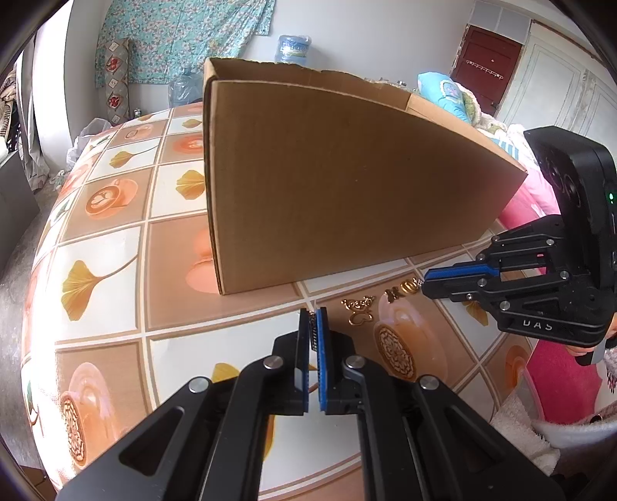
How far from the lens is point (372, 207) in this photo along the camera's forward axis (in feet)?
0.38

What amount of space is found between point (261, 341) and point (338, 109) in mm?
114

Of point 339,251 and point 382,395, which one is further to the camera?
point 339,251

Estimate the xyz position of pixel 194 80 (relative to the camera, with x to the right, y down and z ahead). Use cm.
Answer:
(-83.9, -130.7, 120.5)

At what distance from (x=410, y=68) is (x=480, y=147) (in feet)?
9.32

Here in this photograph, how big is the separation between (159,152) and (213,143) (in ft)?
0.80

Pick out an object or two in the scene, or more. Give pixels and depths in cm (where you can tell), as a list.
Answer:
- pink cushion (559, 378)
- table (115, 239): 13.7 cm
- large open cardboard box (347, 184): 9.8 cm

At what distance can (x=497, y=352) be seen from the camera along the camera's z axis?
0.14 m

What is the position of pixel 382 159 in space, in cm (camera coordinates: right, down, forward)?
(3.1, -4.3, 9.1)

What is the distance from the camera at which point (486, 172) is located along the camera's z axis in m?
0.12

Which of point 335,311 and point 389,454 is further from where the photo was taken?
point 335,311

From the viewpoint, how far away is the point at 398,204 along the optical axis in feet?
0.40

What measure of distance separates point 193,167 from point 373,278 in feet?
0.68

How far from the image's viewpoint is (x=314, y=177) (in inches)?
3.50

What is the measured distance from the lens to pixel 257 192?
8.6 cm

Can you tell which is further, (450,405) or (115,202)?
(115,202)

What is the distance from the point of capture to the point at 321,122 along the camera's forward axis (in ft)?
0.23

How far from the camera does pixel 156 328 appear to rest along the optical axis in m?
0.11
